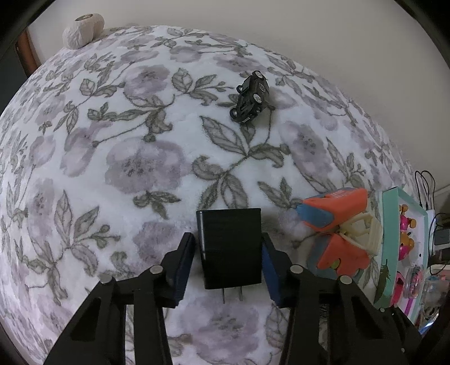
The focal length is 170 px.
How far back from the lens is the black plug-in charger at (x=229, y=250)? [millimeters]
I'd say 103 mm.
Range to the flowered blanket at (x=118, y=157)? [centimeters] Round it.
13 cm, roughly.
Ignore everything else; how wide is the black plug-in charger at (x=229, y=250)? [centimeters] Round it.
About 4 cm.
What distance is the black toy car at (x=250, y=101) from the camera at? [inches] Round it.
About 5 in from the camera.
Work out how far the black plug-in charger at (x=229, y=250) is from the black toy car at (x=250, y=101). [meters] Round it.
Roughly 0.12 m in a straight line.
